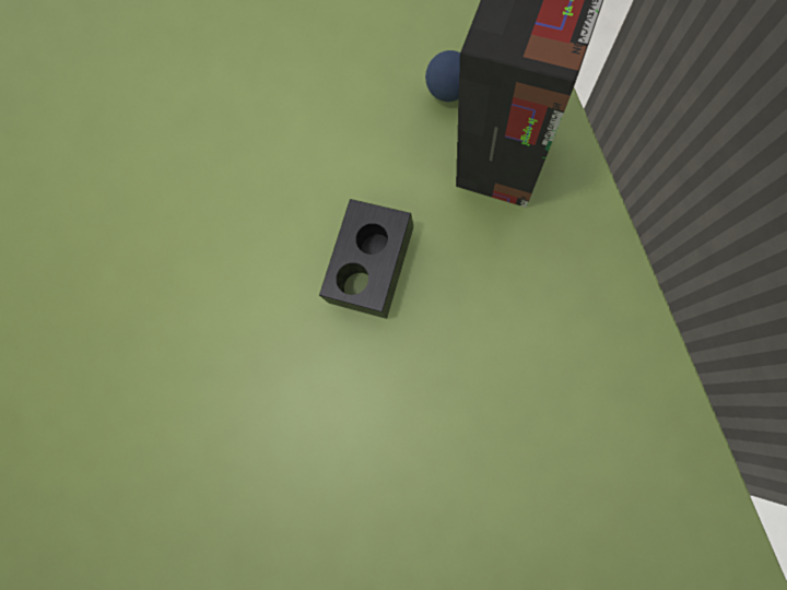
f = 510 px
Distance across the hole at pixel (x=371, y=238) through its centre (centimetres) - 2.5 cm
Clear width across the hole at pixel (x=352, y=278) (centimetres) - 2.5 cm
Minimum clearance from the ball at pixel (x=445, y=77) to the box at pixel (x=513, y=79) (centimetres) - 1.8 cm
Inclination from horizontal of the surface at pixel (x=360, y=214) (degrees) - 0°
